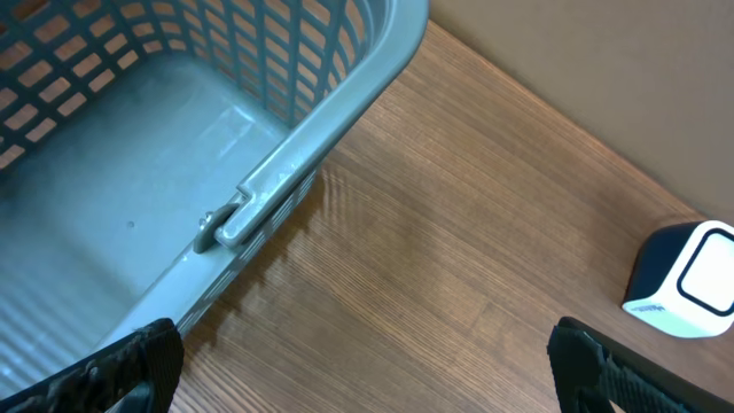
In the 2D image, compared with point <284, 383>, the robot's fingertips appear higher.
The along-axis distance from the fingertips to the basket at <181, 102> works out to 34 centimeters.
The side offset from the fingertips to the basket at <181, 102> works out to 20 centimeters left.
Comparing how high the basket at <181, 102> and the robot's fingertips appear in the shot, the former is higher.
